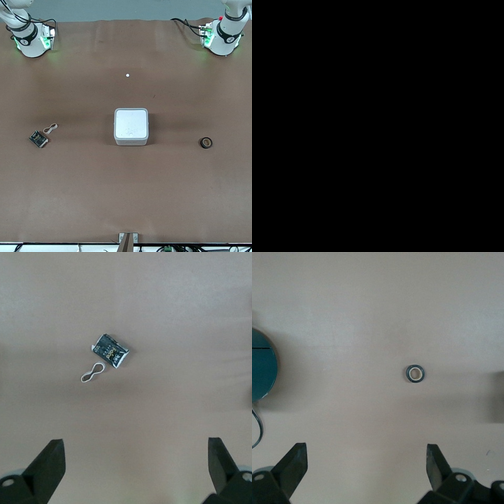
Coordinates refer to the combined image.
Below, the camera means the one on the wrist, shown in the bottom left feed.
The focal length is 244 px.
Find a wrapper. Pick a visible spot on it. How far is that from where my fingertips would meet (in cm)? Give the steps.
Where the fingertips would meet: pixel (137, 442), depth ~ 16.4 cm
Wrapper: pixel (110, 350), depth ~ 58.2 cm
Forward = object depth - fingertip depth = 58.2 - 16.4 = 41.8 cm
Right of the fingertips ~ -9.1 cm
Down from the fingertips ~ -6.7 cm
Total distance = sqrt(forward**2 + right**2 + down**2) = sqrt(41.8**2 + (-9.1)**2 + (-6.7)**2) = 43.3 cm
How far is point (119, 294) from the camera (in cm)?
59.8
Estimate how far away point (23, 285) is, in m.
0.598
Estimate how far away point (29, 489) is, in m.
0.106
